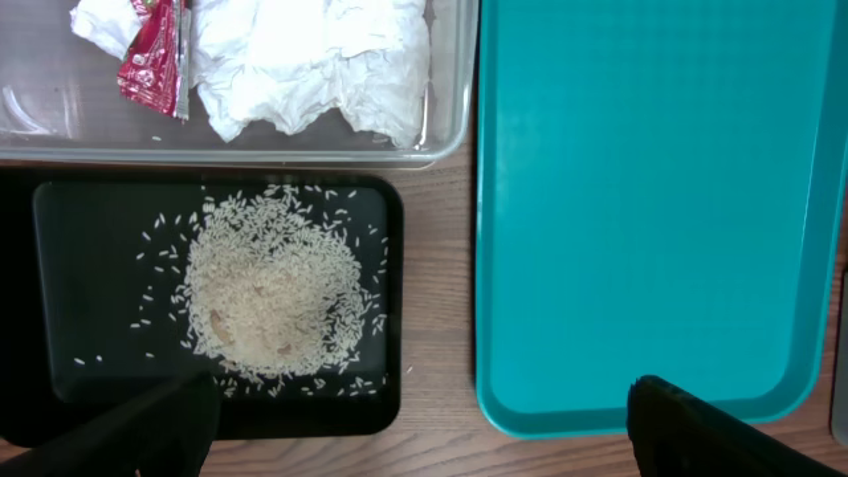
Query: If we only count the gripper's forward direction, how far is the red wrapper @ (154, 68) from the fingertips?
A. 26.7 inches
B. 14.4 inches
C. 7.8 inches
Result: C. 7.8 inches
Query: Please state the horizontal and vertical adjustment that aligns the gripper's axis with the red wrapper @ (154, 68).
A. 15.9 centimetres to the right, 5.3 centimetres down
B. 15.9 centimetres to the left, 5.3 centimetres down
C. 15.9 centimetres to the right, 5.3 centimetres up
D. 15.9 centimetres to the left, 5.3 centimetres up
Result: D. 15.9 centimetres to the left, 5.3 centimetres up
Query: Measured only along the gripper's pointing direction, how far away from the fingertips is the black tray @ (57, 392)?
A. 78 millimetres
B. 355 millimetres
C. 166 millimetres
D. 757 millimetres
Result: C. 166 millimetres
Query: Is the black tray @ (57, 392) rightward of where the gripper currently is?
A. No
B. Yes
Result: A. No
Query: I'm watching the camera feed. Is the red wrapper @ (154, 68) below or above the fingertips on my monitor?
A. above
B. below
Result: A. above
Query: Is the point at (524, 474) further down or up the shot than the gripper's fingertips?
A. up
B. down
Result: B. down
